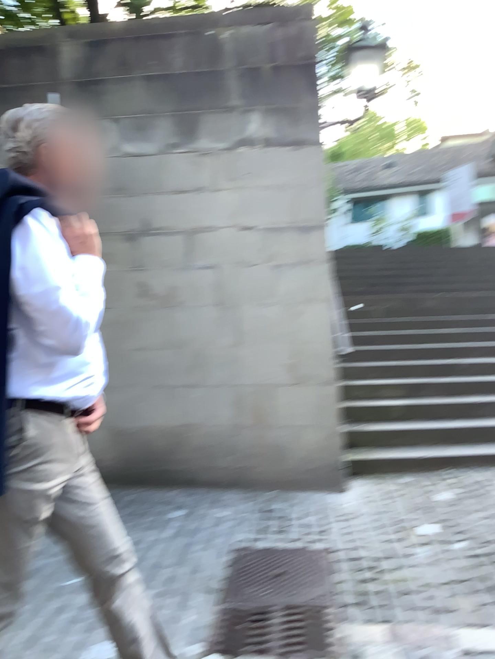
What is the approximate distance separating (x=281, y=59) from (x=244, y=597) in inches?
138

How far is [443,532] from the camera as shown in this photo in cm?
309

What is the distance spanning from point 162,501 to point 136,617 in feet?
6.66

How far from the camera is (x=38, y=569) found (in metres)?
2.75

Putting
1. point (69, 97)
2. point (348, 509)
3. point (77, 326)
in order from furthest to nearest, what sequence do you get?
point (69, 97), point (348, 509), point (77, 326)

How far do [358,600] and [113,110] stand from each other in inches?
142

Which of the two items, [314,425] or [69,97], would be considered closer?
[314,425]

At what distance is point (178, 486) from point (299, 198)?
2.26 meters

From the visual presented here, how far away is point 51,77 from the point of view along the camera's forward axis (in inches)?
165

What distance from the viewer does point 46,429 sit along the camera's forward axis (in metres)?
1.37

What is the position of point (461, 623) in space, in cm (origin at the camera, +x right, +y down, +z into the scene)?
(89, 124, 226)

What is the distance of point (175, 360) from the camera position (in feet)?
13.2

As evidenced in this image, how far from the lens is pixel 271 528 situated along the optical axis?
3221 mm

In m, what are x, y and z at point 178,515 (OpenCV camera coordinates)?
(-0.43, 1.20, 3.40)

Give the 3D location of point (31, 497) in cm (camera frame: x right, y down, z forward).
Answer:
(-53, 43, 135)

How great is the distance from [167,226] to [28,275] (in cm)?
288

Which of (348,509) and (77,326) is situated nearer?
(77,326)

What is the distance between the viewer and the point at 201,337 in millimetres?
4004

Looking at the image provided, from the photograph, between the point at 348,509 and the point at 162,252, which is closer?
the point at 348,509

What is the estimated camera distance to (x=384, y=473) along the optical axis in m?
4.13

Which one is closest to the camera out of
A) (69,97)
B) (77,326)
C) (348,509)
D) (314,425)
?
(77,326)

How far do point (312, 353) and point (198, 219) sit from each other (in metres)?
1.28

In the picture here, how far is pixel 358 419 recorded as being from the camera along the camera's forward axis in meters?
4.81
